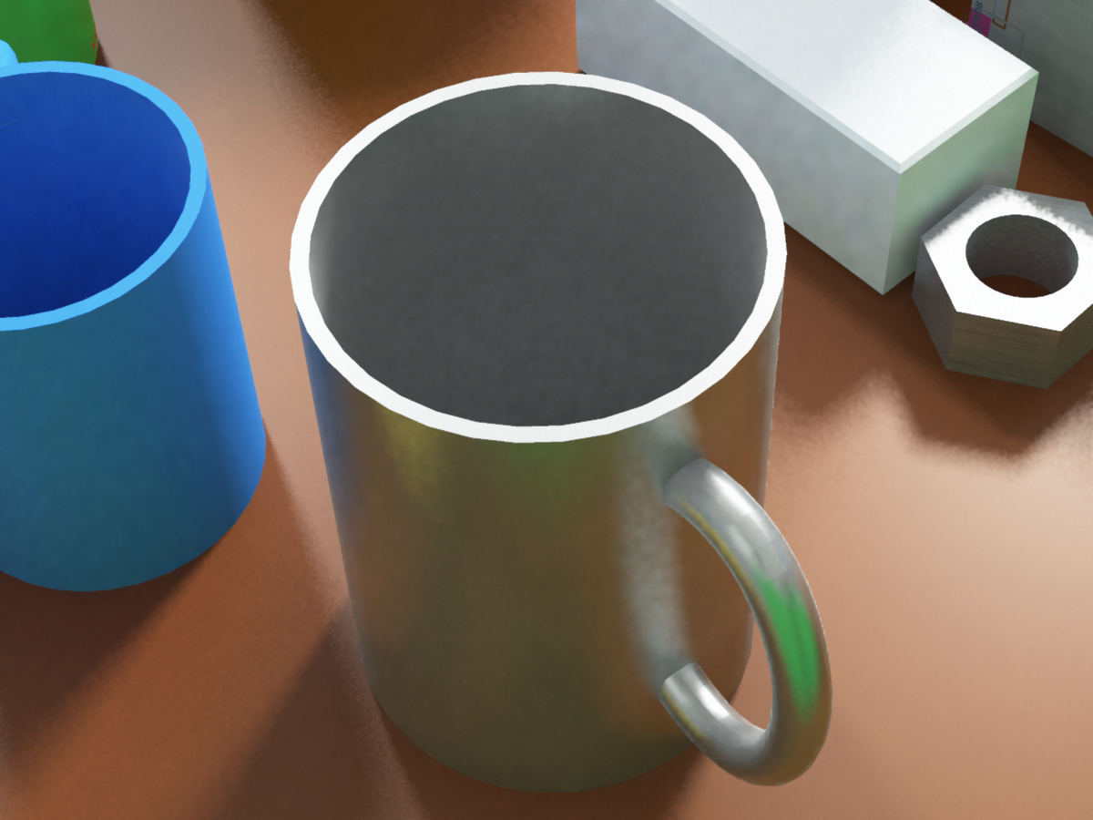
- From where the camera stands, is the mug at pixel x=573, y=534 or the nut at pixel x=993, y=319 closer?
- the mug
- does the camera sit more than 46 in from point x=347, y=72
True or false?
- false
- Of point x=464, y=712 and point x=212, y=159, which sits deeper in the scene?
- point x=212, y=159
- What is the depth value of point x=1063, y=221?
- 19 in
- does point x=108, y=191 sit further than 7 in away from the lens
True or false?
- true
